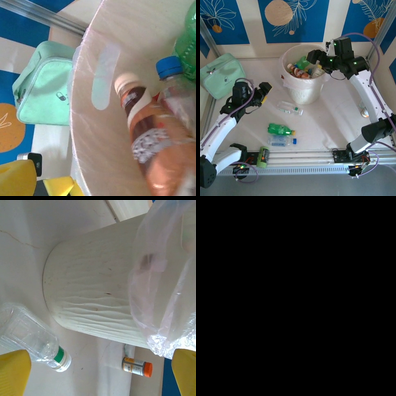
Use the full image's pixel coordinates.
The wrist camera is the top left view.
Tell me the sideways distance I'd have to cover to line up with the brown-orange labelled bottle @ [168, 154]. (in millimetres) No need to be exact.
33 millimetres to the right
